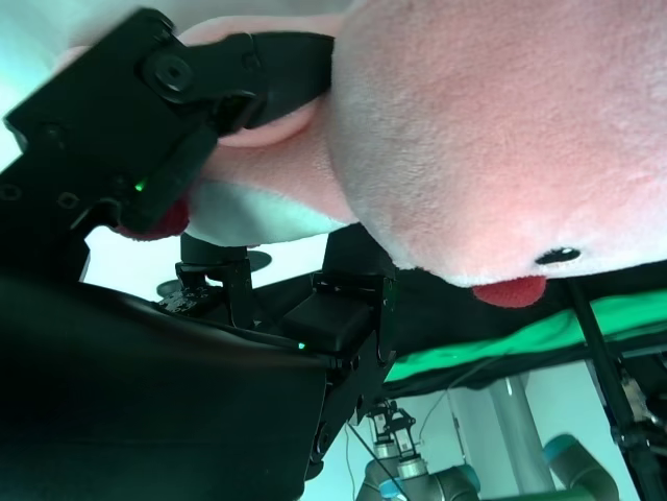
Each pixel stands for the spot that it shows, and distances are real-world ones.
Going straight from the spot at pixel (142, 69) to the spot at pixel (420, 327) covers 83.4 cm.
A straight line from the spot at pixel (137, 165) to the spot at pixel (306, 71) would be 3.6 cm long.
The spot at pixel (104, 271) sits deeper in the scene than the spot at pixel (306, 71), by 27.7 cm.
